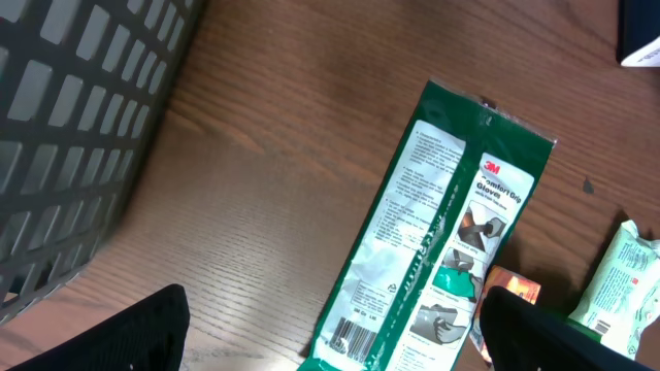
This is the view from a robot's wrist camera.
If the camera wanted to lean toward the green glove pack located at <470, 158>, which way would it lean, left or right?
right
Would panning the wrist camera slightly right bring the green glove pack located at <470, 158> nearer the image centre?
yes
